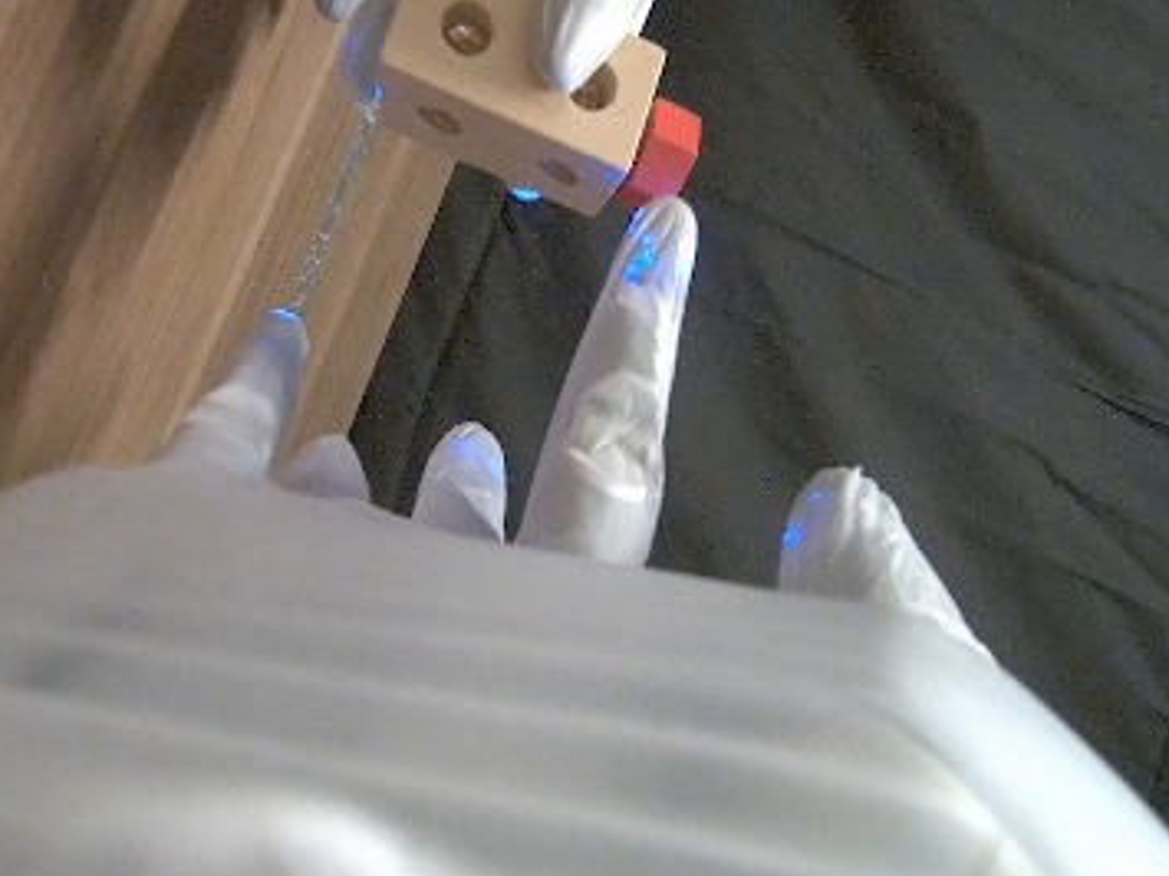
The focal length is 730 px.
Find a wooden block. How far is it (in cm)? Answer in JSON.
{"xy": [544, 136], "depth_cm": 16.8}
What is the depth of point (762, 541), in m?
0.67
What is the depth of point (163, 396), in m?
0.29
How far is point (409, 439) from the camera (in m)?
0.65
